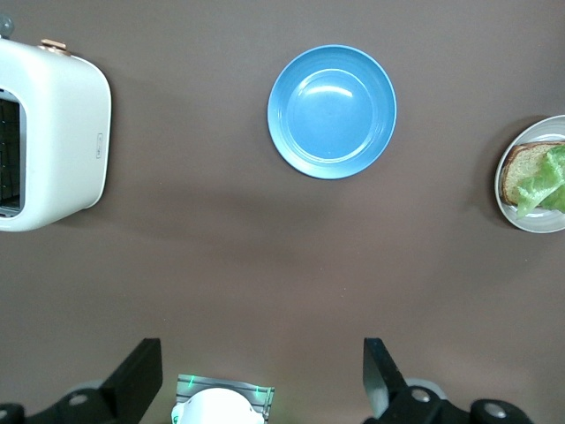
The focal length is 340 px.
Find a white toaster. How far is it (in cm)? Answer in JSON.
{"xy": [56, 102], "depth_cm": 39.7}
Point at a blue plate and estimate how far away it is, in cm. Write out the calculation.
Location: (332, 101)
Endpoints: (331, 45), (331, 178)
Size in the image = 178 - 45 = 133 px
Real size ≈ 20.0 cm
Depth = focal length · real size / size in the image = 340 · 20.0 / 133 = 51.1 cm
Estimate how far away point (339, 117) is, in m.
0.55
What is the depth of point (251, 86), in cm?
53.6
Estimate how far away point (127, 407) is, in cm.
11.8
